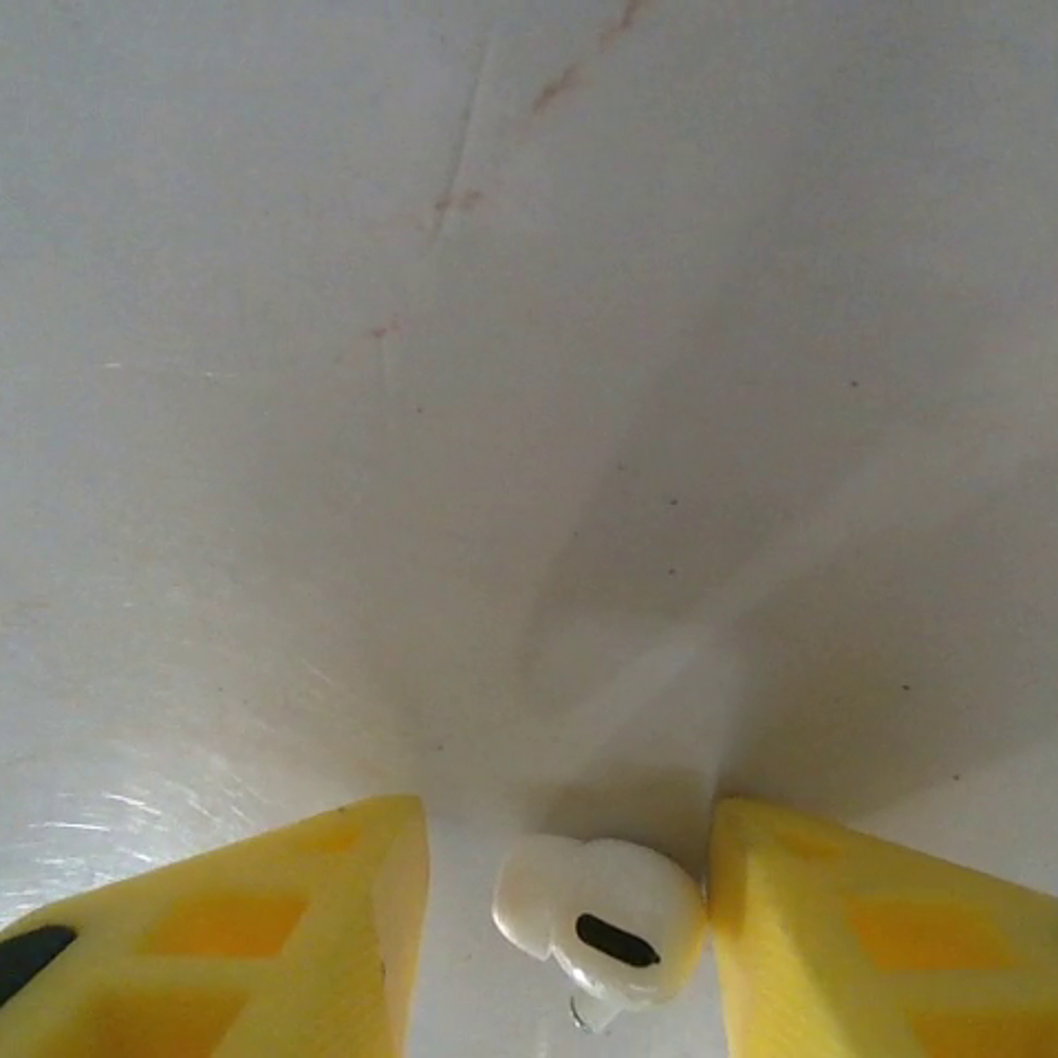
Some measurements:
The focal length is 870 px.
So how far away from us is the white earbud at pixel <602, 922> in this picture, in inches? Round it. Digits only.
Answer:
3
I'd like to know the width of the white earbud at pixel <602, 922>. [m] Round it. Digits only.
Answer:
0.02
